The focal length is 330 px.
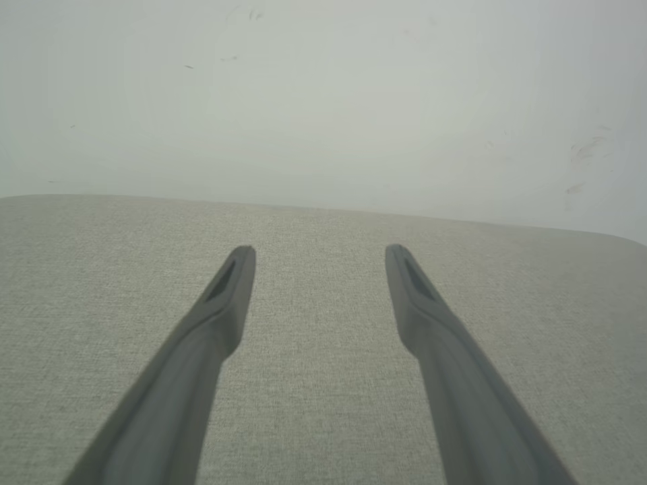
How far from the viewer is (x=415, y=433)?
0.212 m

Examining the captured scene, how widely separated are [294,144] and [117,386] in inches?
20.17

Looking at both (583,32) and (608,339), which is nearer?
(608,339)

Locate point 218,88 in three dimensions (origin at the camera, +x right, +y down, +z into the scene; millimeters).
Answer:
(-183, -269, 570)

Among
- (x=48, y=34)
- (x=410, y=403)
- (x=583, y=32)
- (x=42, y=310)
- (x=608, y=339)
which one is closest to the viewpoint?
(x=410, y=403)

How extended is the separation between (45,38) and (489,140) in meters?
0.816

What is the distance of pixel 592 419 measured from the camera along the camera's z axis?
231 millimetres

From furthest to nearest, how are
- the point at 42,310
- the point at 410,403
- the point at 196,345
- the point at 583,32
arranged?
1. the point at 583,32
2. the point at 42,310
3. the point at 410,403
4. the point at 196,345

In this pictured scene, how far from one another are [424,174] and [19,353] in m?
0.674

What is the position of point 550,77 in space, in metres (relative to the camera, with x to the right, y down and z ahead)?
(0.449, -0.325, 0.616)

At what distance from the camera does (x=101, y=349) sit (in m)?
0.233

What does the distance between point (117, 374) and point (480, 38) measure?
2.326ft

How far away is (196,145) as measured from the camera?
61.7 cm

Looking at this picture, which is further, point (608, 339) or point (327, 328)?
point (608, 339)

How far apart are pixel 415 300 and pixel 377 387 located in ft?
0.588

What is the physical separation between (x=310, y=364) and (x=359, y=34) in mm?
541

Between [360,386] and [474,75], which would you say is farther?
[474,75]

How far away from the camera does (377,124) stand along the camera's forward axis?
632 mm

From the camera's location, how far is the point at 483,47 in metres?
0.576

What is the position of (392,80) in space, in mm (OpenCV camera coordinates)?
(127, -297, 591)

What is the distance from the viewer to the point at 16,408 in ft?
0.634

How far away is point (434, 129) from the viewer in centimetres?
64.8

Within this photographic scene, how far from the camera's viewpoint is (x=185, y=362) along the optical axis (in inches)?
2.88
